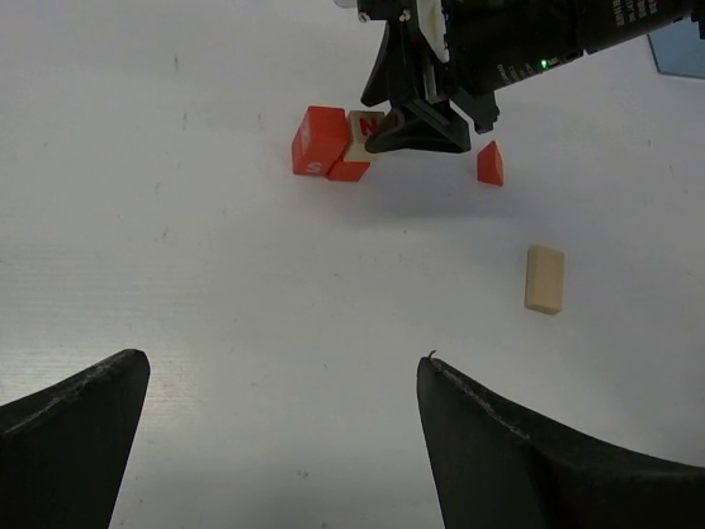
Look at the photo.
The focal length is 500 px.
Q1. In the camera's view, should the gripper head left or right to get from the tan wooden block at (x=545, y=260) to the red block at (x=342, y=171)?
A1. left

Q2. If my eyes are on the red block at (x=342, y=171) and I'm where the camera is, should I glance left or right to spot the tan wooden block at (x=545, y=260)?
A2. right

